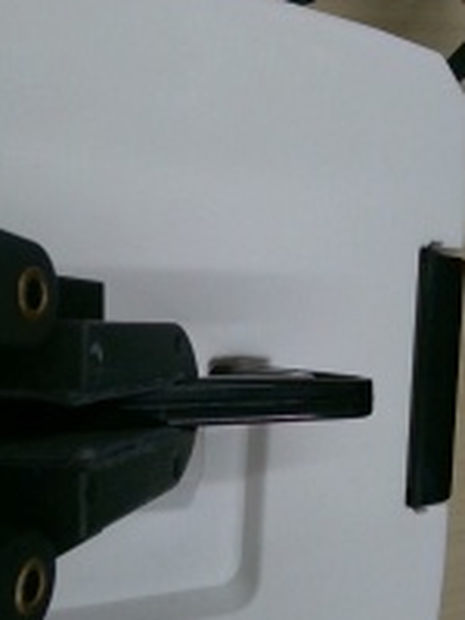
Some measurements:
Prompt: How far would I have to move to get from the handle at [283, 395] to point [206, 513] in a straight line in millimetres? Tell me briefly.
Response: Straight line: 58 mm.

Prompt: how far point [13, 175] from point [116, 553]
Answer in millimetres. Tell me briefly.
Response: Best guess: 86 mm.

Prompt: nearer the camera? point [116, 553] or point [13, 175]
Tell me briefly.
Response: Closer: point [13, 175]

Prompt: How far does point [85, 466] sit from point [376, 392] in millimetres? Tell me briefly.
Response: My estimate is 115 mm.

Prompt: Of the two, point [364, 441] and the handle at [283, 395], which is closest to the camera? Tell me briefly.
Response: Going with the handle at [283, 395].

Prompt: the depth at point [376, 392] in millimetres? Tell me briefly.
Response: 175 mm or so.

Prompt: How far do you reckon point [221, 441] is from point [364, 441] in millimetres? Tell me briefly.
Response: They're about 38 mm apart.

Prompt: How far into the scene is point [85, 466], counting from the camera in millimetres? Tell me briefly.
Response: Maybe 73 mm.

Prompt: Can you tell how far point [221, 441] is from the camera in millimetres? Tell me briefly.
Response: Depth: 164 mm.

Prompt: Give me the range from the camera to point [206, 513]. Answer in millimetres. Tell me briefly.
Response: Approximately 162 mm.

